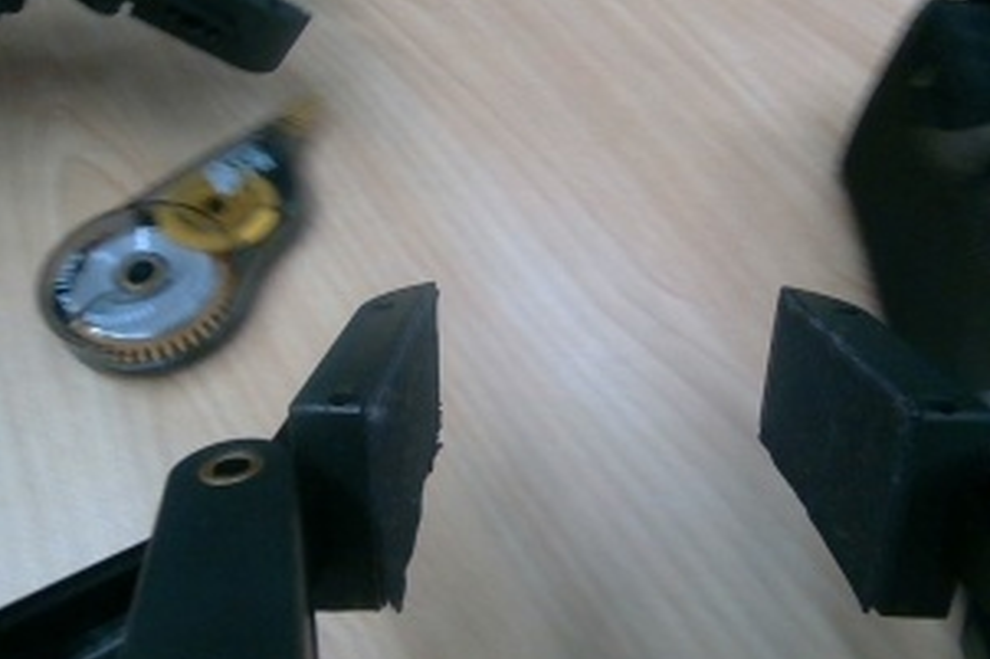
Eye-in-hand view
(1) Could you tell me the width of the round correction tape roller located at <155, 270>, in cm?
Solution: Just about 4.3 centimeters.
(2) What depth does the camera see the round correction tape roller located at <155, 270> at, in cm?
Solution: 17.6 centimeters.
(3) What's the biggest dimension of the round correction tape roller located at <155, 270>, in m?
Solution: 0.069 meters end to end.
